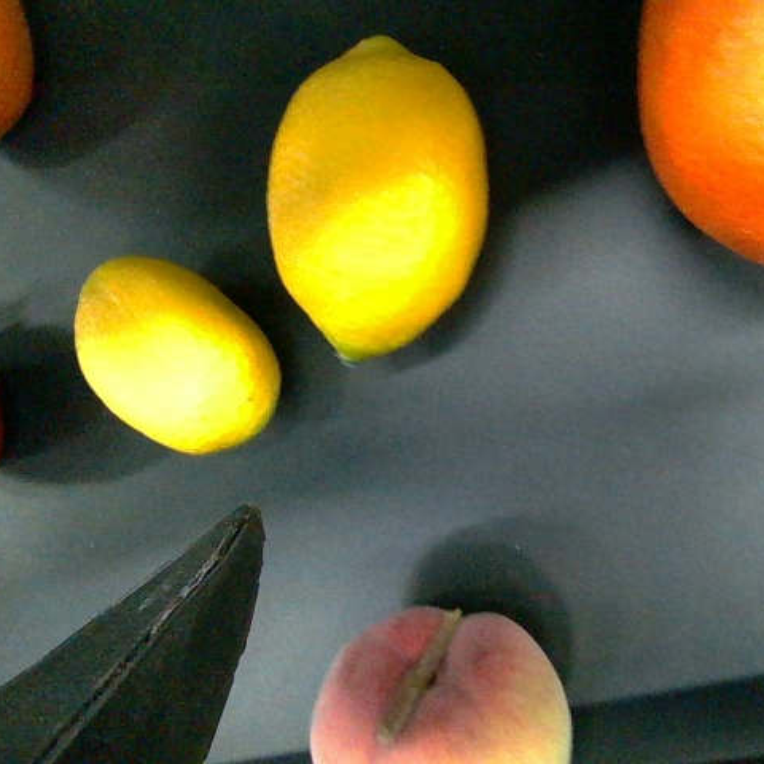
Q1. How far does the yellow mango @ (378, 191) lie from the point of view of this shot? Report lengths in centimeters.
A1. approximately 16.3 cm

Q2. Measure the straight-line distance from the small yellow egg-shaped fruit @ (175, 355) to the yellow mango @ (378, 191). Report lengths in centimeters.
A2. approximately 8.9 cm

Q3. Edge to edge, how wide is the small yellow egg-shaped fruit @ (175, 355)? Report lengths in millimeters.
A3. approximately 53 mm

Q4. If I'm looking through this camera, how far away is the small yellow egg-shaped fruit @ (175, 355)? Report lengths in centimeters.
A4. approximately 20.1 cm

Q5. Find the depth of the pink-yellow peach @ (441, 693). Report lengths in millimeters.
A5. approximately 181 mm

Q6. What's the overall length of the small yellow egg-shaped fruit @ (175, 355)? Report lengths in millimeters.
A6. approximately 78 mm

